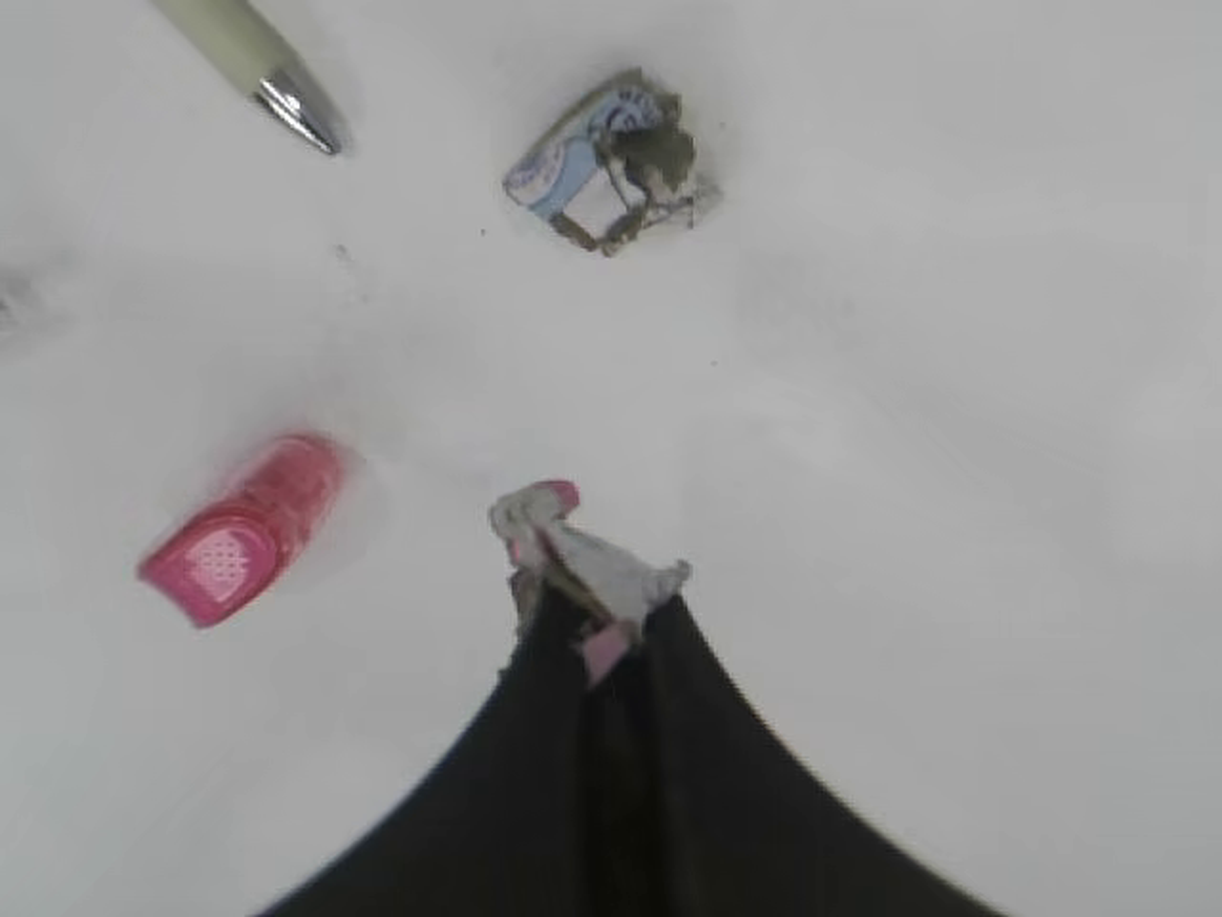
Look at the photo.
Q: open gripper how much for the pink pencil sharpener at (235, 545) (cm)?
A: That'd be about 1.7 cm.
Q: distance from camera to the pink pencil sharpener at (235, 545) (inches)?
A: Maybe 6.8 in.
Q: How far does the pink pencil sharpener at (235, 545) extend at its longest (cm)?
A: It's about 4.4 cm long.
